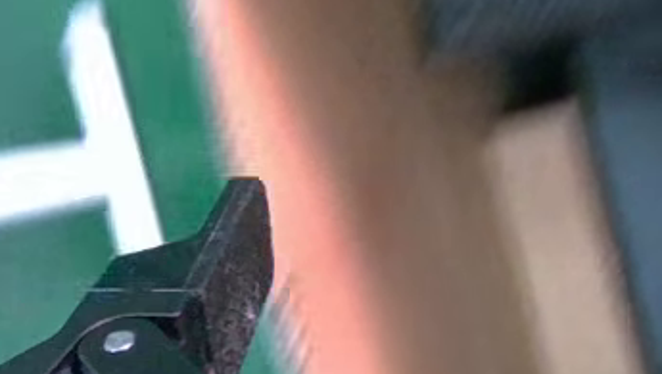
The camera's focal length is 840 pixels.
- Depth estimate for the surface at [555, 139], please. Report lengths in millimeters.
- Approx. 469mm
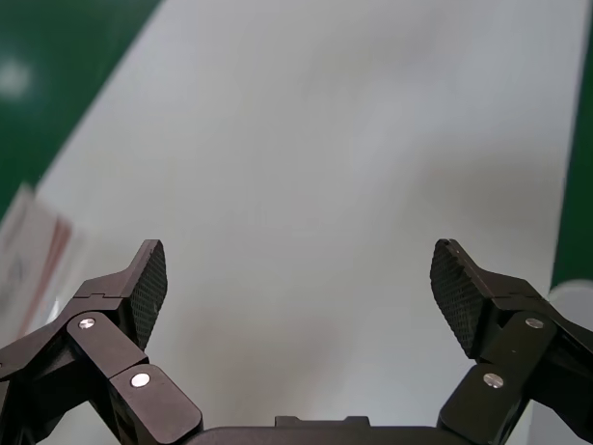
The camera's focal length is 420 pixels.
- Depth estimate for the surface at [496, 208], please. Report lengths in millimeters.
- Approx. 463mm
